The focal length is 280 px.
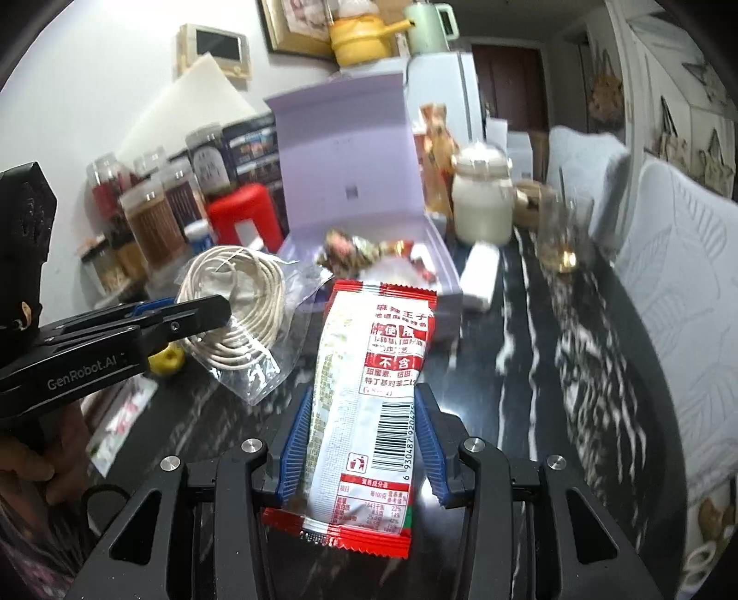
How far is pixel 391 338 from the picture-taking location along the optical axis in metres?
0.13

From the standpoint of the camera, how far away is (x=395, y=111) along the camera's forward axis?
0.37 meters

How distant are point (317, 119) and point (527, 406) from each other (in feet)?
1.61

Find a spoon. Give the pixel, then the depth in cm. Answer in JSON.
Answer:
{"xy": [562, 187], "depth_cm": 31.8}

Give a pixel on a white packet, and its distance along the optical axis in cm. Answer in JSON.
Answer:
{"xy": [480, 277], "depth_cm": 32.4}

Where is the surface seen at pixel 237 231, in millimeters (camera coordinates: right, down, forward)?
(-175, -116, 356)

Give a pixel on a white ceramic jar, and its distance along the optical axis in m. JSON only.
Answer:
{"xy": [482, 203], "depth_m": 0.354}

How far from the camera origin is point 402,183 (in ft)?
1.34

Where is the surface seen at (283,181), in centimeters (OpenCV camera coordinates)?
(-13.2, -22.2, 42.1)

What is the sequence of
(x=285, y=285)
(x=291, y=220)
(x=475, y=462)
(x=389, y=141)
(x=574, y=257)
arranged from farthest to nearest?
(x=291, y=220)
(x=389, y=141)
(x=574, y=257)
(x=285, y=285)
(x=475, y=462)

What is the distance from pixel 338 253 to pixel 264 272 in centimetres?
19.2

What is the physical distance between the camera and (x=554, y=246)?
1.066 ft

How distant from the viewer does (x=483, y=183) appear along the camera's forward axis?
0.34 m

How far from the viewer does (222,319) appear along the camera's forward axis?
0.15 metres

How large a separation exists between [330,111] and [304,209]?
0.581ft

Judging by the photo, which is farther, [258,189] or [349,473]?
[258,189]

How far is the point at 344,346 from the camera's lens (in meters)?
0.13

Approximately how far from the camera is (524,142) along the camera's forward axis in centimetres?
60.4

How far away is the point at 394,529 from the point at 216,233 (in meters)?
0.40

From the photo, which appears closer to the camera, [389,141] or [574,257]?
[574,257]
